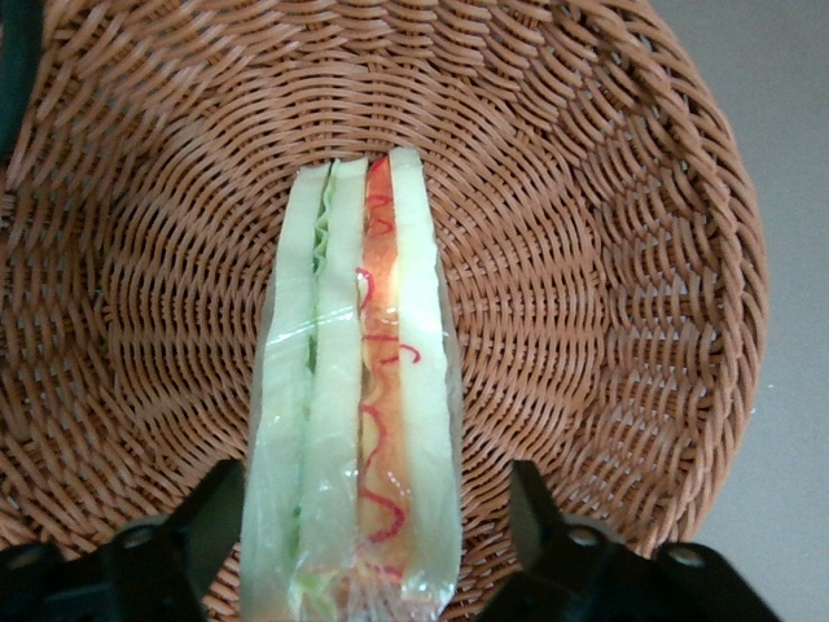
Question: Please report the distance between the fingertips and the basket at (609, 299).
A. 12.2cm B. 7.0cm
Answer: A

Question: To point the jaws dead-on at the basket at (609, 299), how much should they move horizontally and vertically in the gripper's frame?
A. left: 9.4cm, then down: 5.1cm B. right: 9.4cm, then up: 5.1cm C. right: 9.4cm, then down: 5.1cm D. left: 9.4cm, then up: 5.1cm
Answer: B

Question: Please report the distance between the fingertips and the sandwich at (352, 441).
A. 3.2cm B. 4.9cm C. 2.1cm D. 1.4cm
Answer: B

